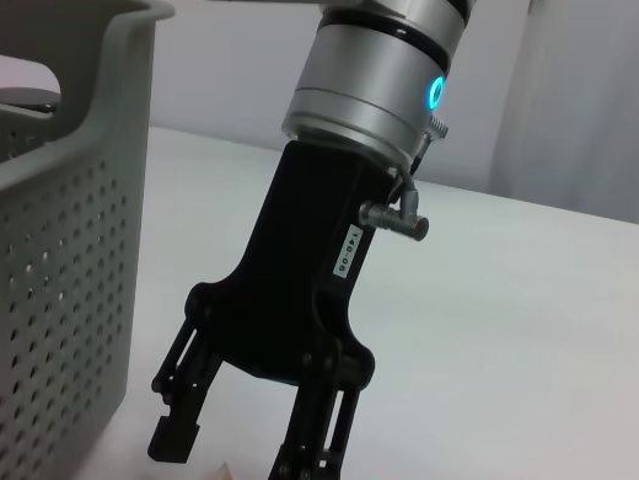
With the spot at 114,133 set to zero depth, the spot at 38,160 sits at -5.9 cm.
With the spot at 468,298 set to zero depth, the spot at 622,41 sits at 22.6 cm.
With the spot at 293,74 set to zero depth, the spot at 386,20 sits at -55.0 cm.
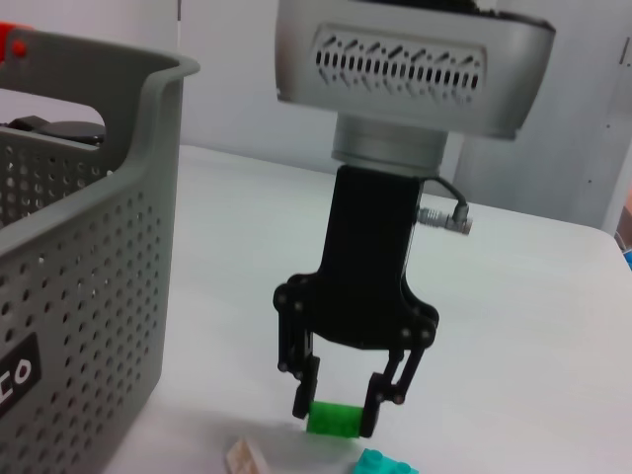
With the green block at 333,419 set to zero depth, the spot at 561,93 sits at 42.5 cm.
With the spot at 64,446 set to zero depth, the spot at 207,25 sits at 54.3 cm.
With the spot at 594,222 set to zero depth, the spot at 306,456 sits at -49.5 cm.
